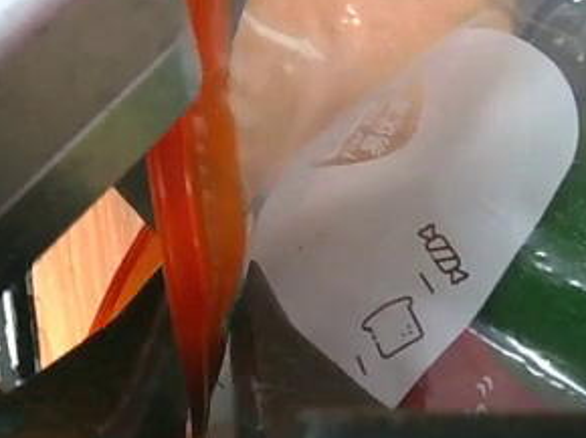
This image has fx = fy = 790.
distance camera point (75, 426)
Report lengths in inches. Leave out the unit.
2.9
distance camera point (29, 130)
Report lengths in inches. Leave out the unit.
2.4
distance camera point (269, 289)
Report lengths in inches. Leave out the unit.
5.0
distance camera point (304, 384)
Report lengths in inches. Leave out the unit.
3.5
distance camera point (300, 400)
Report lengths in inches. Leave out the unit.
3.3
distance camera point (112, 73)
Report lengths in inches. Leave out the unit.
2.6
